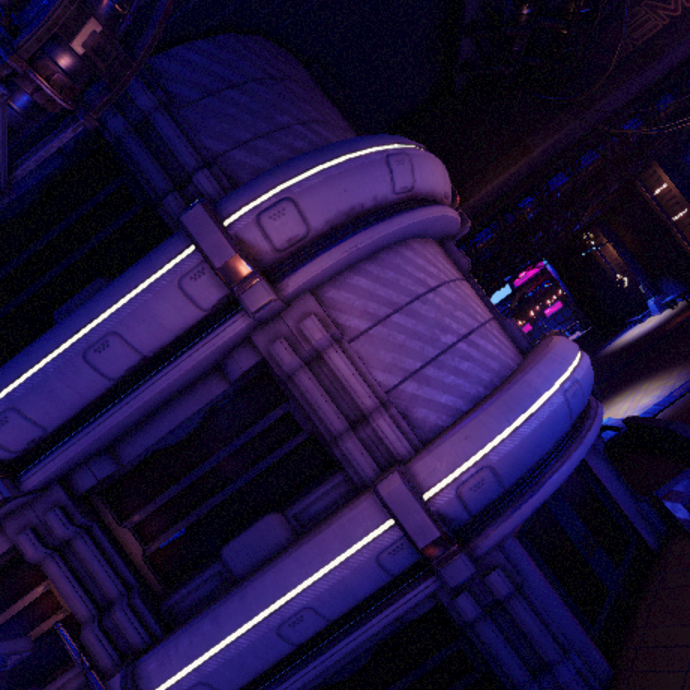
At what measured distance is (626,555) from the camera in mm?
8352

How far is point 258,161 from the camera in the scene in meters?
8.32

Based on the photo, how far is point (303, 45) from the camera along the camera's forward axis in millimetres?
10796

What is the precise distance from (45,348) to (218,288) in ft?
8.49

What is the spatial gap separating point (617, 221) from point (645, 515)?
26977 mm

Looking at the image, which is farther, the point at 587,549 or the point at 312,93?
the point at 312,93

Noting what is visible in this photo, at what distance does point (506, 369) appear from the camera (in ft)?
27.0

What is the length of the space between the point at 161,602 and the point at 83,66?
24.3ft

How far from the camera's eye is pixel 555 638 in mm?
6683

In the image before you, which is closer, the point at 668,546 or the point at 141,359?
the point at 141,359

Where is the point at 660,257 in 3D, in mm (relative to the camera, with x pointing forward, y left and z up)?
(28543, -19614, 5379)

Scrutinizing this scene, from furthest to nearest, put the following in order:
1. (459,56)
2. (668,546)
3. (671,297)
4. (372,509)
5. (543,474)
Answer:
(671,297) > (459,56) > (668,546) > (543,474) > (372,509)

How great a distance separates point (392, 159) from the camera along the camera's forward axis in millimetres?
7912

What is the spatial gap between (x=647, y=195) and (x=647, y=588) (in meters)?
23.9

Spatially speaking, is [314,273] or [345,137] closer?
[314,273]

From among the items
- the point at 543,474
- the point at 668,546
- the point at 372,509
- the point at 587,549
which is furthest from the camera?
the point at 668,546

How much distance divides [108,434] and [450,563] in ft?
17.9

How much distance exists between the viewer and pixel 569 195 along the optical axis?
63.9 feet

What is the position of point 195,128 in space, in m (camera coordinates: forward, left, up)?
(8.35, 2.36, 3.45)

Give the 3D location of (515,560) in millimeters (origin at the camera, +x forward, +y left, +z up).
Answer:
(7041, -2672, -3383)

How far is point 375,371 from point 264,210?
2827 millimetres

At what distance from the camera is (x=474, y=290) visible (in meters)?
10.00

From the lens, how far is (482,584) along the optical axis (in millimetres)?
6773
